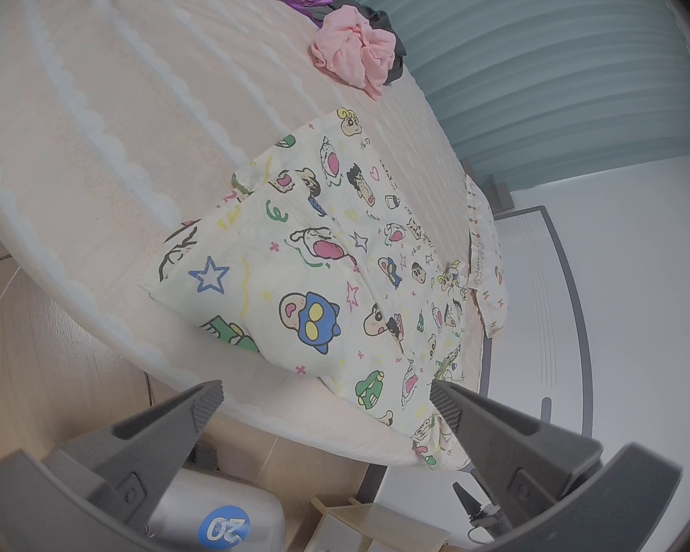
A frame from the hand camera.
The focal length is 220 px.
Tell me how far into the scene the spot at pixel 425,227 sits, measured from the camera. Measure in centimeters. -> 44.7 cm.
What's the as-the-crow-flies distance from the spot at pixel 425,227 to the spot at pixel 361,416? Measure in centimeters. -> Approximately 37.2 cm.
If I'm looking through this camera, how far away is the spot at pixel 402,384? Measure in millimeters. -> Estimated at 260 mm.
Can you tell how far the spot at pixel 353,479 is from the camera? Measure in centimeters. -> 82.2 cm, roughly.
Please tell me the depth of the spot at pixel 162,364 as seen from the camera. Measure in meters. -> Around 0.107 m.
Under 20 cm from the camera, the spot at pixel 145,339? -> Yes
